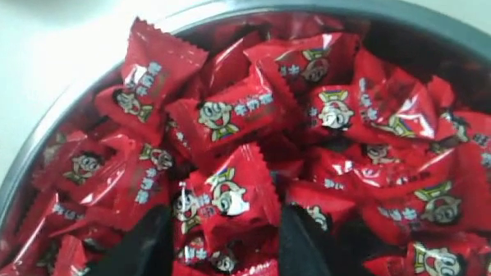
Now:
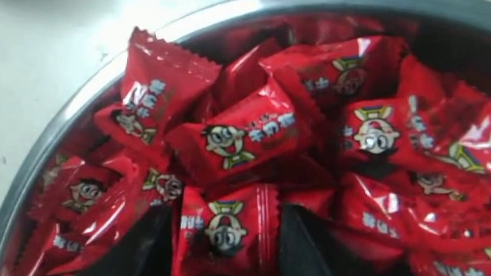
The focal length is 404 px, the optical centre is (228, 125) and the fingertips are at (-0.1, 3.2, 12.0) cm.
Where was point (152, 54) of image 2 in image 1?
[150, 41]
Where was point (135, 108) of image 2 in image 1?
[135, 87]
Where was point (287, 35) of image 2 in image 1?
[266, 31]
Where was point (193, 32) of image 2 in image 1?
[185, 25]
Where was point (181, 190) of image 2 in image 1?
[172, 162]
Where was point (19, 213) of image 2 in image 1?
[20, 187]
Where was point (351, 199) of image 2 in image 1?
[315, 167]
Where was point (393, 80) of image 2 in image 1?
[350, 69]
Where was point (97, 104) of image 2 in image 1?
[98, 86]
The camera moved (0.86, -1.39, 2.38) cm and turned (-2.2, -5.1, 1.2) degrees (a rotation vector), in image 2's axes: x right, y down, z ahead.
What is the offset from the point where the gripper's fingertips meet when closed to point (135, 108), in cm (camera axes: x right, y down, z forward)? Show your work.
Same point in image 1: (135, 87)
Lens distortion: small
With the camera's turn undone = (135, 87) rotated by (2.2, 5.1, -1.2) degrees = (171, 74)
Disparity in x = 171 - 135 = 36 px
Pixels from centre = 171 - 228 = -57 px
Depth = (focal length * move right - pixels from centre * move ahead) / disparity = (404 * 0.86 - (-57) * 2.38) / 36 = (347.44 - (-135.66)) / 36 = 483.1 / 36 = 13.4 cm
Right of the camera = (x - centre x) * depth / focal length = (135 - 228) * 13.4 / 404 = -3.1 cm
Down from the camera = (y - centre y) * depth / focal length = (108 - 125) * 13.4 / 404 = -0.6 cm
Offset = (right, down, depth) - fingertips = (-3.1, -0.6, 13.4) - (-0.1, 3.2, 12.0) = (-3.0, -3.8, 1.4) cm
Between the fingers? no
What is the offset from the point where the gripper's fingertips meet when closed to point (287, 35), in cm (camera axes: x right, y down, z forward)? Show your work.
Same point in image 1: (266, 31)
Lens distortion: small
With the camera's turn undone = (266, 31) rotated by (2.2, 5.1, -1.2) degrees = (301, 12)
Disparity in y = 12 - 35 = -23 px
Pixels from centre = 12 - 125 = -113 px
Depth = (focal length * move down - pixels from centre * move ahead) / disparity = (404 * (-1.39) - (-113) * 2.38) / (-23) = (-561.56 - (-268.94)) / (-23) = -292.62 / (-23) = 12.7 cm
Right of the camera = (x - centre x) * depth / focal length = (287 - 228) * 12.7 / 404 = 1.9 cm
Down from the camera = (y - centre y) * depth / focal length = (35 - 125) * 12.7 / 404 = -2.8 cm
Offset = (right, down, depth) - fingertips = (1.9, -2.8, 12.7) - (-0.1, 3.2, 12.0) = (2.0, -6.0, 0.7) cm
Between the fingers? no
